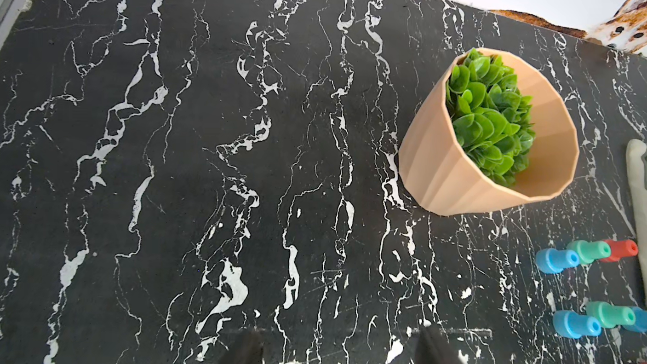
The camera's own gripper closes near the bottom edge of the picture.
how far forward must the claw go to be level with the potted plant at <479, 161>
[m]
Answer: The potted plant at <479, 161> is 0.168 m ahead.
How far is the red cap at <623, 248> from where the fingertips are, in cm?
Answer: I'd put it at 42.7 cm.
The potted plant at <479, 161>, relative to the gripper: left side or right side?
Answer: Pretty sure it's right.
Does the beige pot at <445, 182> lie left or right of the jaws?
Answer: Easy: right.
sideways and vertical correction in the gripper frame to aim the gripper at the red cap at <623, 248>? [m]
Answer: Shift 0.331 m right and 0.153 m down.
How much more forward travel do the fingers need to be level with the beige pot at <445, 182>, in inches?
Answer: Around 6.8 in forward.
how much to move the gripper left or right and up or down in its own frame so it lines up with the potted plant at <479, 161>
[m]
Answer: You'd move 0.113 m right and 0.022 m down.
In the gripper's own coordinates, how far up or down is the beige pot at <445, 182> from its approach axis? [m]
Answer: You'd move 0.043 m down.
